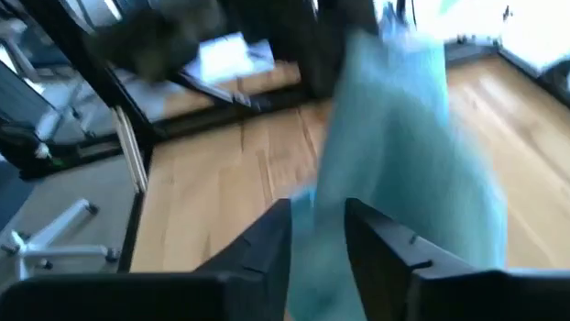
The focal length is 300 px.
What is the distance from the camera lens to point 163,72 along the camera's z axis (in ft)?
0.441

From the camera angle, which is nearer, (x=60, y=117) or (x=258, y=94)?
(x=258, y=94)

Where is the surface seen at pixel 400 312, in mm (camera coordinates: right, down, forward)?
(25, 33, 63)

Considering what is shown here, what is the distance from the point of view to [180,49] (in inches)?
5.20

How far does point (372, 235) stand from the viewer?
3.03 inches

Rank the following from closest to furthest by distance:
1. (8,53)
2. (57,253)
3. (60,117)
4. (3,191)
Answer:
(3,191)
(57,253)
(8,53)
(60,117)

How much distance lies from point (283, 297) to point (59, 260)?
182.2 cm

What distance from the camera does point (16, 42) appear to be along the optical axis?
6.441 ft

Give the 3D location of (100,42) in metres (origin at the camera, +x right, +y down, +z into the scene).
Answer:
(-0.072, -0.046, 0.117)

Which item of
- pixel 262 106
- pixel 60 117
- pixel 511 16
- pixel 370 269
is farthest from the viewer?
pixel 60 117

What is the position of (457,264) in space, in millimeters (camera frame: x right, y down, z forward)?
(36, 21, 60)

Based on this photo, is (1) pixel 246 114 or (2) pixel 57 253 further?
(2) pixel 57 253

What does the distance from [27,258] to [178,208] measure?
1430 mm

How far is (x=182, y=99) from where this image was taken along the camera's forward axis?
70.6 centimetres

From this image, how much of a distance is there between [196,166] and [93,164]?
10.33 inches

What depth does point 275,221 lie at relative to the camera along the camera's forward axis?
8.4cm

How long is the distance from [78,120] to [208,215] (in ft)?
8.698

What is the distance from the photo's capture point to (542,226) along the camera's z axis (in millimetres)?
359

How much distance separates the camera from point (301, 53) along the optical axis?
13.4 cm

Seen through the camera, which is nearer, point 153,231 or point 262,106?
point 153,231

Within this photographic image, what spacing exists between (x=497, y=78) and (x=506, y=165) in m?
0.219

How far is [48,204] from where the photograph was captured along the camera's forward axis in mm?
1861

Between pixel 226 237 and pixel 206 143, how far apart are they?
0.227m
